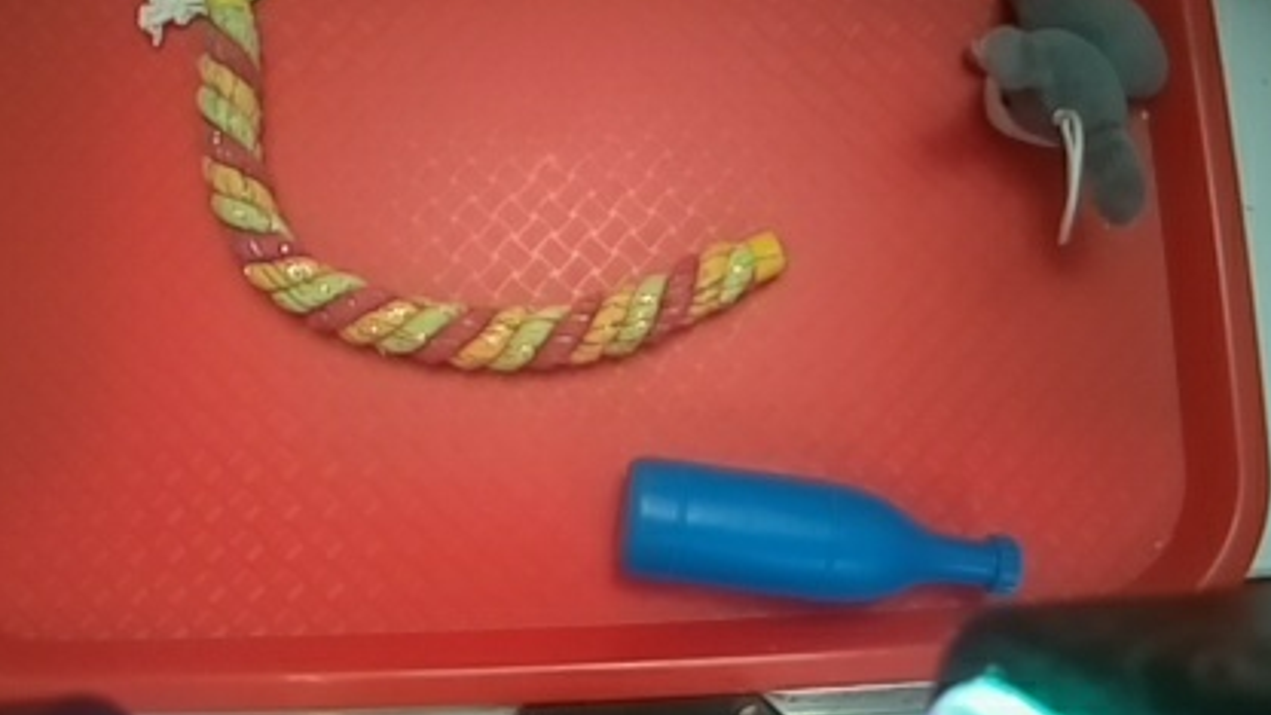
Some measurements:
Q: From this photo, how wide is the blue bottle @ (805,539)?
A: 3.2 cm
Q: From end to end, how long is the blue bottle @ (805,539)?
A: 11.3 cm
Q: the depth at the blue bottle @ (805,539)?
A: 27.0 cm
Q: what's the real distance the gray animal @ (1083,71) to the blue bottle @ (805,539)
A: 16.2 cm
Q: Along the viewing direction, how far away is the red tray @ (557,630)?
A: 28.9 cm
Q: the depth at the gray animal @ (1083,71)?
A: 29.0 cm
